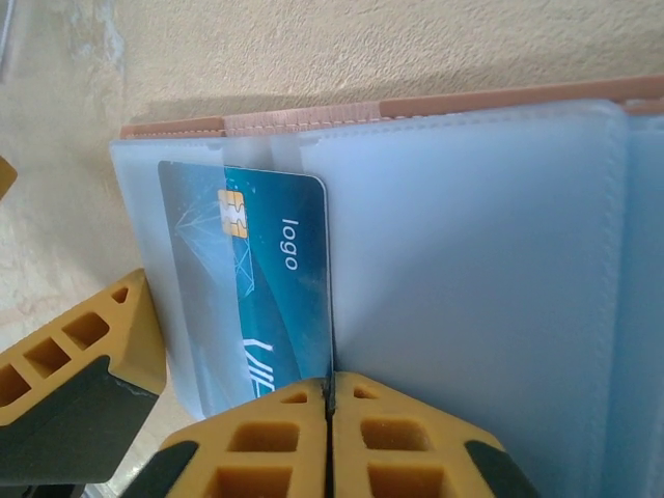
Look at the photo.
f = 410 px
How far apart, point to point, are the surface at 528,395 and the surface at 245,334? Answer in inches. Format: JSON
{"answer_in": 2.8}
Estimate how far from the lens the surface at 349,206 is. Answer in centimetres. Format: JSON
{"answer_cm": 8.5}
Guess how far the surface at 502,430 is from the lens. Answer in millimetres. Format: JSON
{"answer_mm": 80}
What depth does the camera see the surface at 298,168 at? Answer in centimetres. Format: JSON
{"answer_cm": 8.8}
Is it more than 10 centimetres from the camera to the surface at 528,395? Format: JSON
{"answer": false}
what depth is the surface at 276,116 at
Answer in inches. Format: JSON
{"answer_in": 3.8}
